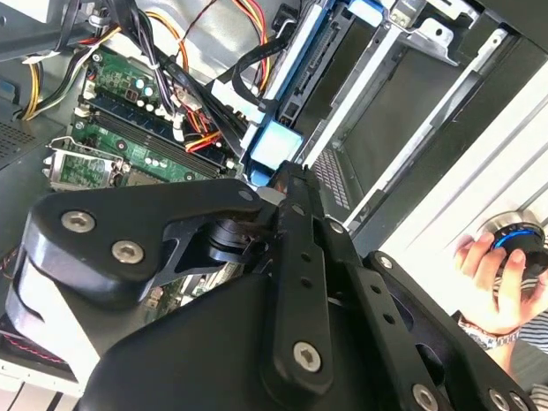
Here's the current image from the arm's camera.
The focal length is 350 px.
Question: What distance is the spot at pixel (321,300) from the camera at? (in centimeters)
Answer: 7.9

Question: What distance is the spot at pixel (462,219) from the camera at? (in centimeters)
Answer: 41.6

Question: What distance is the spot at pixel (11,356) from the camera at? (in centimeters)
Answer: 29.8

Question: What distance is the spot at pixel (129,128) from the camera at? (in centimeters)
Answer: 33.8

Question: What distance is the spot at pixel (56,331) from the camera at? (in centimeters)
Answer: 6.7

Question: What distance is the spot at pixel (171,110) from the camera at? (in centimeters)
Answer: 29.4

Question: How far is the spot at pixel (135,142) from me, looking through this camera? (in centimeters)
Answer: 34.6

